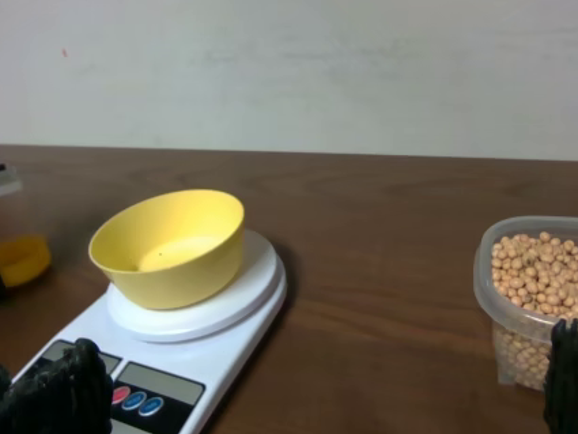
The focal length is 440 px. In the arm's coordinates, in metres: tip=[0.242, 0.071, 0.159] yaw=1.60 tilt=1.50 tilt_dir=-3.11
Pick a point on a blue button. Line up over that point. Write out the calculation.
Blue button: pixel (153, 404)
Going straight down, the gripper lands: below the image
Offset right in the image ~ -0.120 m
Offset up in the image ~ 0.121 m
Image right, in the arm's axes = (cos(yaw), sin(yaw)) = (cos(1.60), sin(1.60)) = (-0.029, 1.000)
Image up, in the arm's axes = (-sin(yaw), cos(yaw)) = (-1.000, -0.029)
Move = offset right * image right + offset up * image up = -0.120 * (-0.029, 1.000) + 0.121 * (-1.000, -0.029) = (-0.118, -0.124) m
Target = tip + move = (0.242, 0.071) + (-0.118, -0.124) = (0.124, -0.053) m
Distance to move = sqrt((-0.118)**2 + (-0.124)**2) = 0.171 m
Lined up already (within 0.02 m)? 0.171 >= 0.02, so no
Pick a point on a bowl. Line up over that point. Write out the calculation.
Bowl: pixel (165, 251)
Going straight down, the gripper lands: below the image
Offset right in the image ~ -0.145 m
Offset up in the image ~ 0.254 m
Image right, in the arm's axes = (cos(yaw), sin(yaw)) = (cos(1.60), sin(1.60)) = (-0.029, 1.000)
Image up, in the arm's axes = (-sin(yaw), cos(yaw)) = (-1.000, -0.029)
Move = offset right * image right + offset up * image up = -0.145 * (-0.029, 1.000) + 0.254 * (-1.000, -0.029) = (-0.250, -0.152) m
Target = tip + move = (0.242, 0.071) + (-0.250, -0.152) = (-0.008, -0.081) m
Distance to move = sqrt((-0.250)**2 + (-0.152)**2) = 0.293 m
Lined up already (within 0.02 m)? 0.293 >= 0.02, so no
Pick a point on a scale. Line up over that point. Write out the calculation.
Scale: pixel (174, 353)
Going straight down, the gripper lands: below the image
Offset right in the image ~ -0.116 m
Offset up in the image ~ 0.160 m
Image right, in the arm's axes = (cos(yaw), sin(yaw)) = (cos(1.60), sin(1.60)) = (-0.029, 1.000)
Image up, in the arm's axes = (-sin(yaw), cos(yaw)) = (-1.000, -0.029)
Move = offset right * image right + offset up * image up = -0.116 * (-0.029, 1.000) + 0.160 * (-1.000, -0.029) = (-0.157, -0.121) m
Target = tip + move = (0.242, 0.071) + (-0.157, -0.121) = (0.085, -0.050) m
Distance to move = sqrt((-0.157)**2 + (-0.121)**2) = 0.198 m
Lined up already (within 0.02 m)? 0.198 >= 0.02, so no
